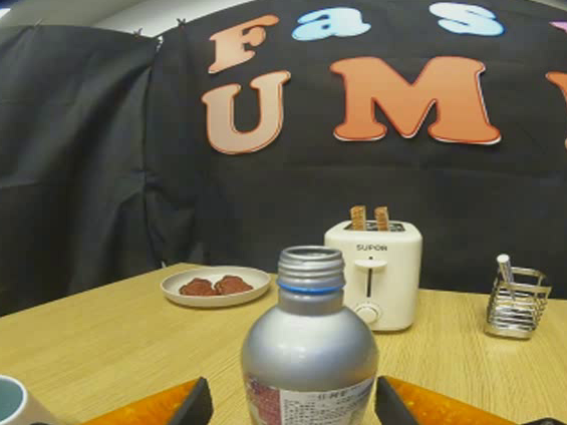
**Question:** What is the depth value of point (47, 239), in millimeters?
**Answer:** ~812mm

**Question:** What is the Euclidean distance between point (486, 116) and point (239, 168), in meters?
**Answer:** ~0.743m

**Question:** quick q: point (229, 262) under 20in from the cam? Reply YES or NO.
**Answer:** NO

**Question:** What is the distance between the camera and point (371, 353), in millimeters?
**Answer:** ~149mm

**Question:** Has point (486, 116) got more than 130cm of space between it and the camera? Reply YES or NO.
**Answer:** NO

